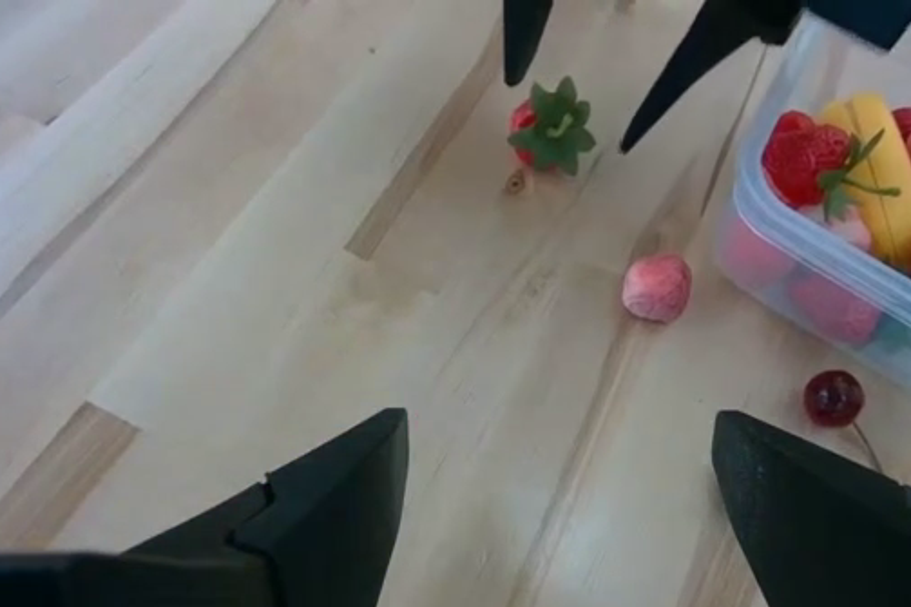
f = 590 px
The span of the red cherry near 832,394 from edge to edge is 2.3 cm.
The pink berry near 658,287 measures 2.8 cm across.
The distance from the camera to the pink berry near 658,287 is 23.4 cm.
